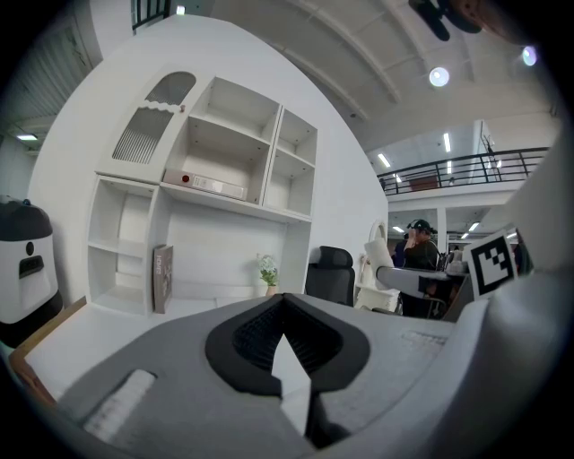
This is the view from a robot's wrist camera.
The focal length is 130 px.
Distance, the spot at (305, 213) to the spot at (225, 211) (cm)?
=> Approx. 46.0 cm.
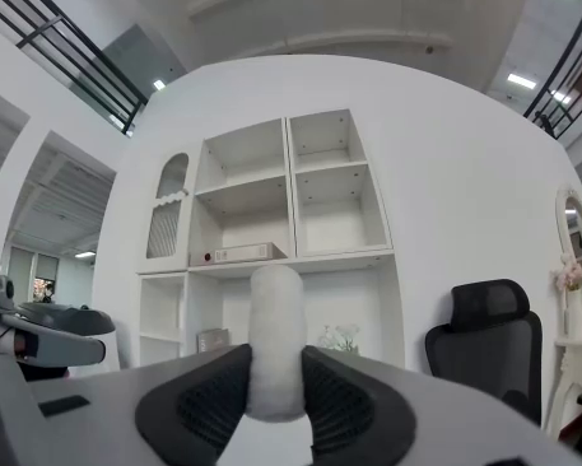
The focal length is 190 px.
Distance, the spot at (316, 331) to the small white cylinder seen at (275, 339) (cm)?
=> Approx. 73.7 cm.
